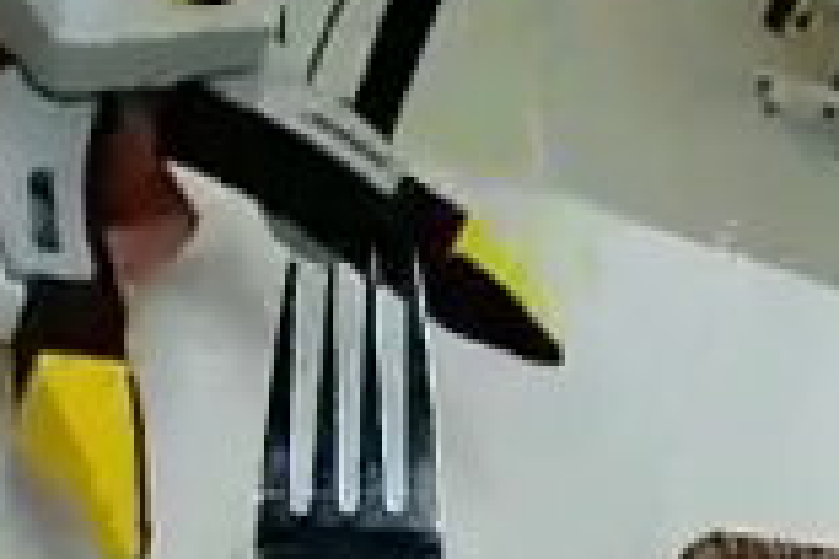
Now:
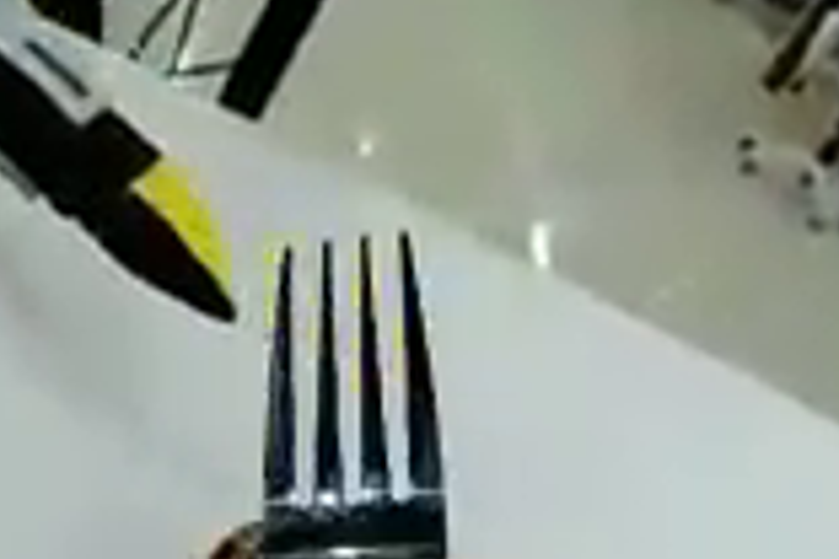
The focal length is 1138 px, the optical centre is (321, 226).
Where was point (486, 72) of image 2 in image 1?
[500, 62]
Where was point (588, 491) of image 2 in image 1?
out of view
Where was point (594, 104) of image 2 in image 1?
[608, 74]
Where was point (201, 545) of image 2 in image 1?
out of view
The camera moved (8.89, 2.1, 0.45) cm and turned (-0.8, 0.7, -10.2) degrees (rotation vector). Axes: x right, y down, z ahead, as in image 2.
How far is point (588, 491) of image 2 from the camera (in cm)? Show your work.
Match in image 1: out of view, so can't triangulate
Depth by eye ≈ 44.0 cm
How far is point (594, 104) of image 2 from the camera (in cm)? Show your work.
Match in image 1: (608, 74)
Lens distortion: too large to triangulate
Depth by eye ≈ 367.0 cm
